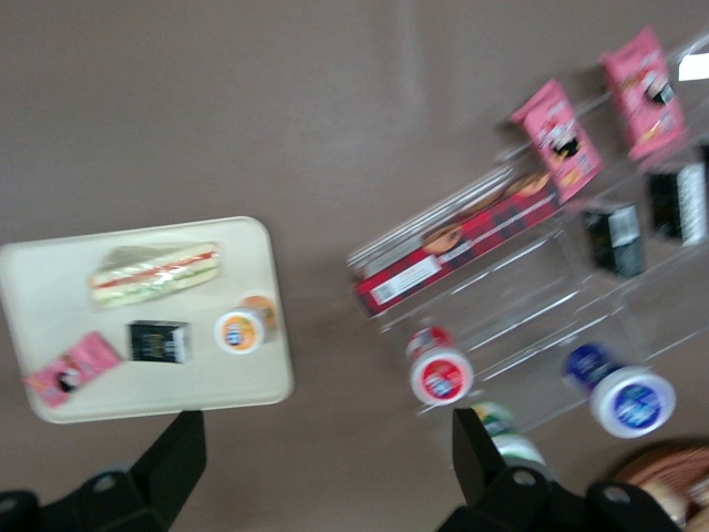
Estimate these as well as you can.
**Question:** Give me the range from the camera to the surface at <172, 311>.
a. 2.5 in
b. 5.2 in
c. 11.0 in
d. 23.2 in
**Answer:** d

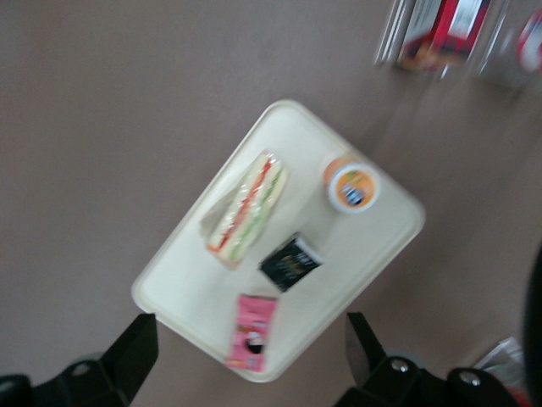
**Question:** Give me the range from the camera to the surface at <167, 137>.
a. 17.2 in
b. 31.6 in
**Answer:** a

